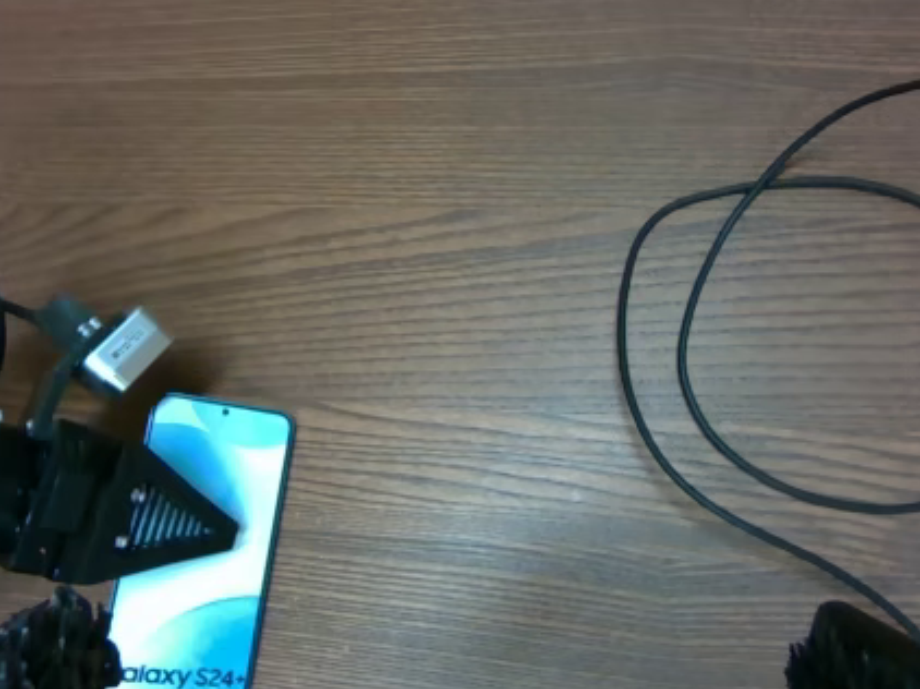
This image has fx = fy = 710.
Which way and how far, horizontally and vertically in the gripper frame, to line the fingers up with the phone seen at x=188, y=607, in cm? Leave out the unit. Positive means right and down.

(-14.8, 19.7)

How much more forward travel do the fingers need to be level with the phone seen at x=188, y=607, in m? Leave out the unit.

0.218

